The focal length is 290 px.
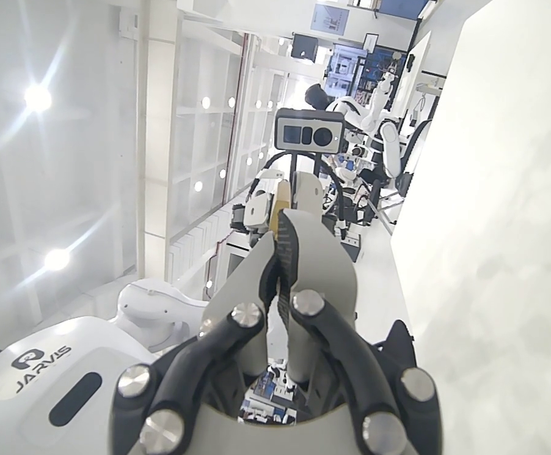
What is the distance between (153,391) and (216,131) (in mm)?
5764

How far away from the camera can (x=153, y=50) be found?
11.622 ft

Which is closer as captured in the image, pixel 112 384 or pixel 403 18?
pixel 112 384

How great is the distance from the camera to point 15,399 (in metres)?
0.292

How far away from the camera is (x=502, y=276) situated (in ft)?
1.050

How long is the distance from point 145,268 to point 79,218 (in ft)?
4.347

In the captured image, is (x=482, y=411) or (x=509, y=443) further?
(x=482, y=411)

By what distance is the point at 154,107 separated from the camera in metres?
3.763

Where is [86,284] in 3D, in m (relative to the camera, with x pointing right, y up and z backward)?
(-2.505, -0.760, -3.816)

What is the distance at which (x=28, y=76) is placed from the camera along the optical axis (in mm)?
2619

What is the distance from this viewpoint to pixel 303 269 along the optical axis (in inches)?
4.07

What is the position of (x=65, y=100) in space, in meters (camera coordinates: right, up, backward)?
(-2.169, 1.313, -2.985)

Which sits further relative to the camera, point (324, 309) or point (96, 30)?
point (96, 30)

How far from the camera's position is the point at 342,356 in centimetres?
7.4

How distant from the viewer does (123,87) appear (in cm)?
356.0

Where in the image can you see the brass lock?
(283, 195)

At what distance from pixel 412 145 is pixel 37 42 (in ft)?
11.818

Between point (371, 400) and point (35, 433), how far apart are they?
0.389 m
